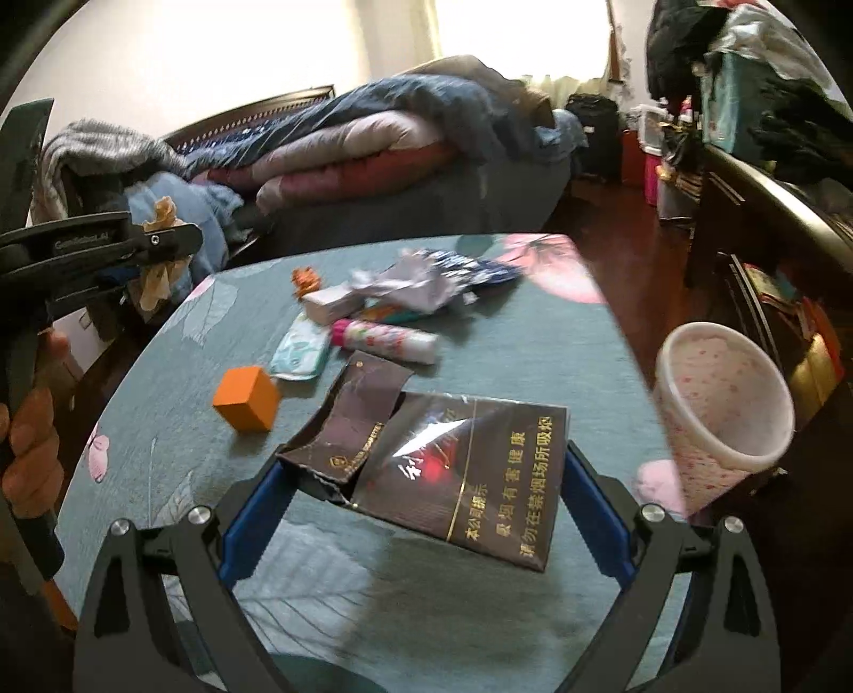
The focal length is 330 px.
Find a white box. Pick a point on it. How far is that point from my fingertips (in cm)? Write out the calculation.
Where the fingertips would meet: pixel (431, 444), depth: about 12.9 cm
White box: pixel (331, 304), depth: about 26.9 cm
Forward = object depth - fingertip depth = 26.9 - 12.9 = 14.0 cm
Right of the fingertips: about -8.4 cm
Down from the fingertips: about -7.9 cm
Straight-line distance = sqrt(forward^2 + right^2 + down^2) = sqrt(14.0^2 + (-8.4)^2 + (-7.9)^2) = 18.1 cm
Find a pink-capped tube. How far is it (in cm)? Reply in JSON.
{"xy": [384, 339], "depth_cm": 24.0}
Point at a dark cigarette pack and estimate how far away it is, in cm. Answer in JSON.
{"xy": [448, 469], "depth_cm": 9.2}
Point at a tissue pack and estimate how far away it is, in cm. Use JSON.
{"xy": [302, 352], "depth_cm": 25.3}
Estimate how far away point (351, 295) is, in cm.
28.0
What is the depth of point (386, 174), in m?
0.55
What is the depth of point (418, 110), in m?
0.47
